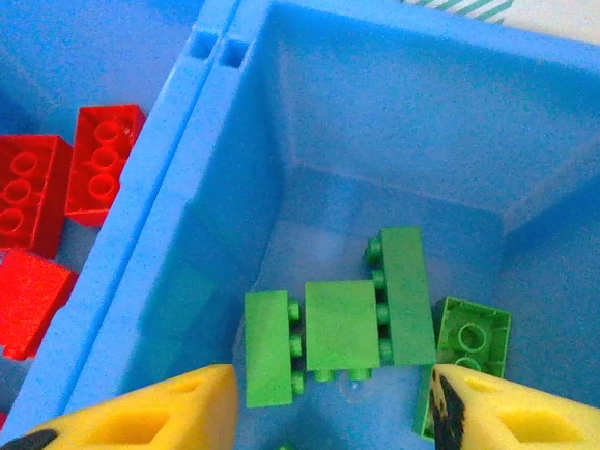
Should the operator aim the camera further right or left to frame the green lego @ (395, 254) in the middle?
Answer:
right
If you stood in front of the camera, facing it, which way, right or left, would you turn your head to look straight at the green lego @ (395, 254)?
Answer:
left
